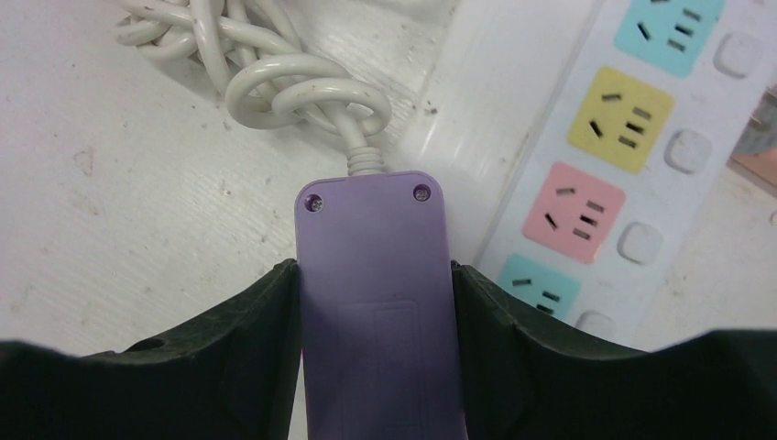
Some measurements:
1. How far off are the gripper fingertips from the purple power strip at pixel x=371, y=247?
0.9 in
